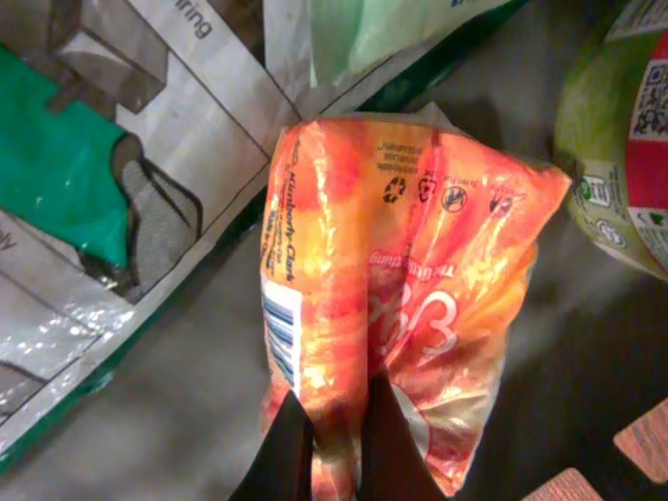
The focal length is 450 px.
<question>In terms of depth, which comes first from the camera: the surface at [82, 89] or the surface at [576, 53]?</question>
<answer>the surface at [82, 89]</answer>
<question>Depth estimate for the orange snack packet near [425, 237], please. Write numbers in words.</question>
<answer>three inches</answer>
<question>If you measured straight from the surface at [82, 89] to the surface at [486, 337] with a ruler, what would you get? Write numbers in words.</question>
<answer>three inches</answer>
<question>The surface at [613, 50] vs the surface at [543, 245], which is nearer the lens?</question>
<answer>the surface at [613, 50]</answer>
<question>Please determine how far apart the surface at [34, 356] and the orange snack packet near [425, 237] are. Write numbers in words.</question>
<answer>three inches</answer>
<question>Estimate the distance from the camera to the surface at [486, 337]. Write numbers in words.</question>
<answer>four inches</answer>
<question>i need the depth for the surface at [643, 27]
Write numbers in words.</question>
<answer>three inches</answer>
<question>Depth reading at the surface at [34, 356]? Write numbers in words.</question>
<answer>three inches</answer>
